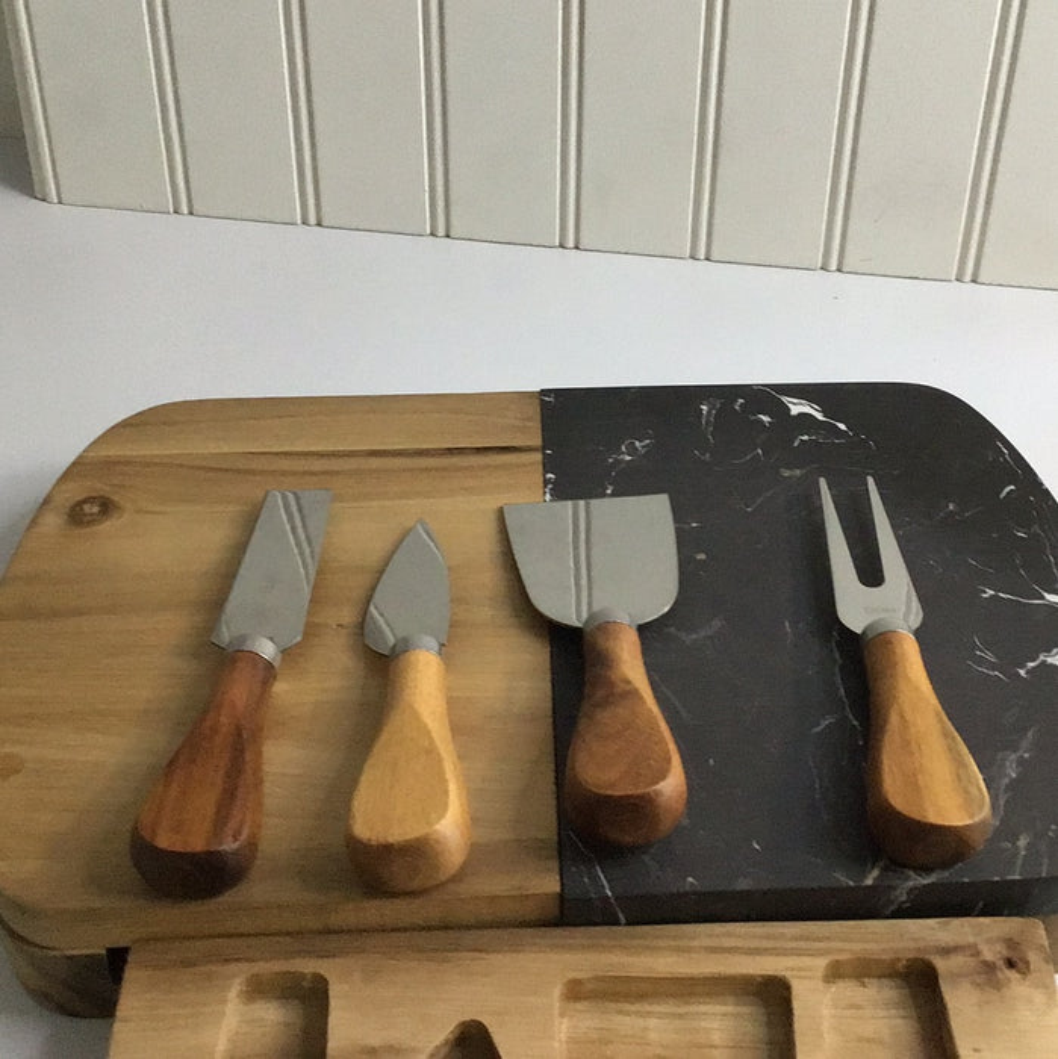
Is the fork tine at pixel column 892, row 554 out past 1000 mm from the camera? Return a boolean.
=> false
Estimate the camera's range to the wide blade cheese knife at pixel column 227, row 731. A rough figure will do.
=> 499 mm
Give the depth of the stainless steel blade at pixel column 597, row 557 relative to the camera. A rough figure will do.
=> 568 mm
